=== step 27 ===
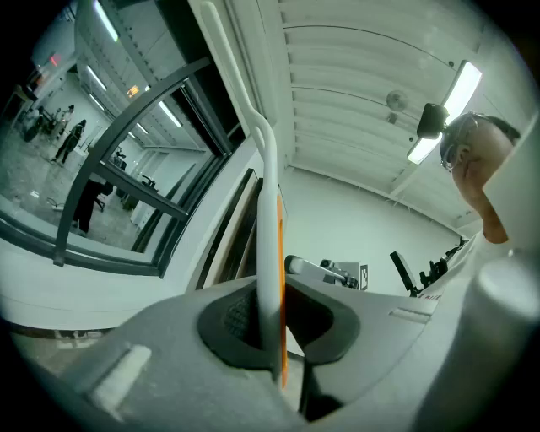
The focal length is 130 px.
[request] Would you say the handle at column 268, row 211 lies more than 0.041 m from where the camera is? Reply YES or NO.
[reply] YES
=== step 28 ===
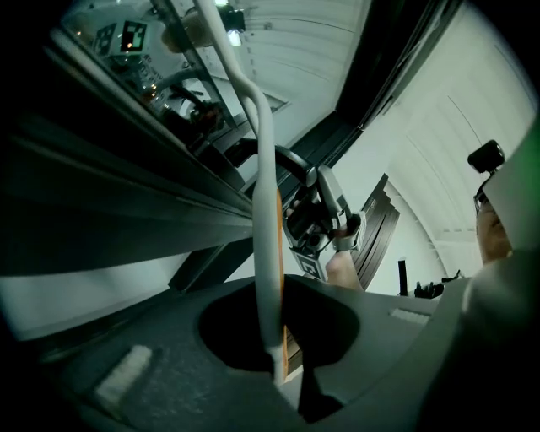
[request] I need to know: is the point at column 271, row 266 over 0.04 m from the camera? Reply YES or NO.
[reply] YES
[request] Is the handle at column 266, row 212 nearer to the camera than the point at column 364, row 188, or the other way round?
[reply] handle at column 266, row 212
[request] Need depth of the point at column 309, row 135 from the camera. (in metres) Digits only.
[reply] 0.59
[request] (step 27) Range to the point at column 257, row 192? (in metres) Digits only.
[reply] 1.27
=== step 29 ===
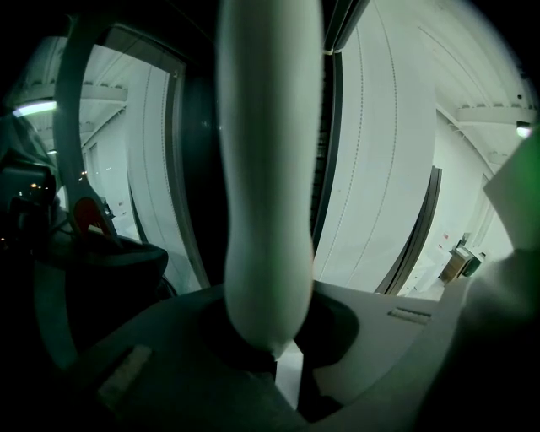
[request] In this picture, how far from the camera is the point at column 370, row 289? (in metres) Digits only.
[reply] 0.28
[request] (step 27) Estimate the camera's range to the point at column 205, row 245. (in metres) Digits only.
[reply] 1.03
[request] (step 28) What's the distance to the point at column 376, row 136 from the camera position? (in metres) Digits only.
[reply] 0.59
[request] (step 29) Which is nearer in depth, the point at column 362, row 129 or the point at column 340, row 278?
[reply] point at column 362, row 129
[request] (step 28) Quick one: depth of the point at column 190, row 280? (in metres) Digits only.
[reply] 0.53
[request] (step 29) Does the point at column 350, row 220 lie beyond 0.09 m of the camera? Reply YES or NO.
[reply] YES
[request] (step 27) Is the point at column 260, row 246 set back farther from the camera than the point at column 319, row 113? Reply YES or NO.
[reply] NO
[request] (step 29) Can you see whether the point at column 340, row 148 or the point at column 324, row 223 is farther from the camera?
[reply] point at column 324, row 223
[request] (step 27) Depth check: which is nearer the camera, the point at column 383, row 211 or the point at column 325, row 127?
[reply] point at column 325, row 127
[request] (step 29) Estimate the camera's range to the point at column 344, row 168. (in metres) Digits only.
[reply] 0.17
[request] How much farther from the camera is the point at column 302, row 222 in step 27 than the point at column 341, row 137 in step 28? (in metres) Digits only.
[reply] 1.34
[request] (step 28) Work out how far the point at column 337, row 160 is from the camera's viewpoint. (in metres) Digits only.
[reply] 0.58
